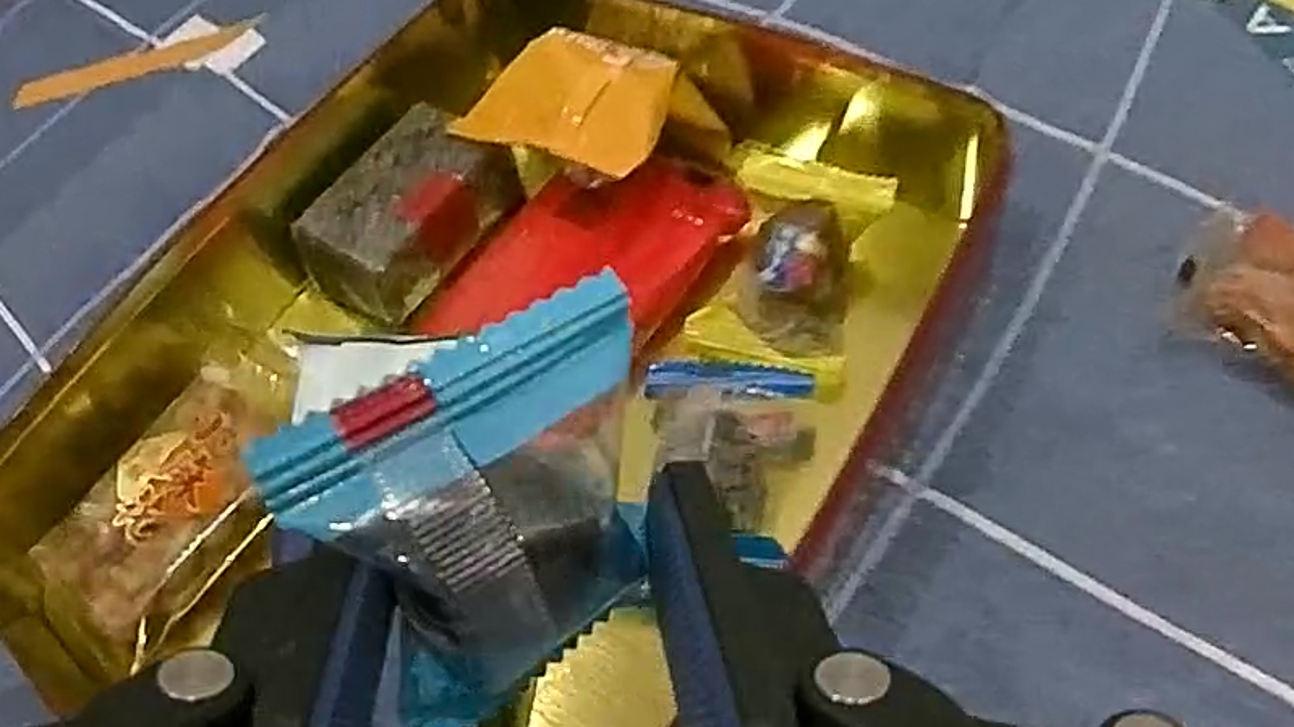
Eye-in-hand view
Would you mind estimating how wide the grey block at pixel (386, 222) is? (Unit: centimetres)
6.1
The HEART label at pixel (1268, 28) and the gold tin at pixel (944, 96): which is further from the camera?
HEART label
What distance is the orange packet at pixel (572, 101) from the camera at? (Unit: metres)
0.270
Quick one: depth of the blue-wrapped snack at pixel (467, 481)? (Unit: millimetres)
94
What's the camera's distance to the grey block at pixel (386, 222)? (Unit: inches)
10.8
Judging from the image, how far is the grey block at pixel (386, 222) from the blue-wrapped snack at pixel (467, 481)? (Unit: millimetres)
185
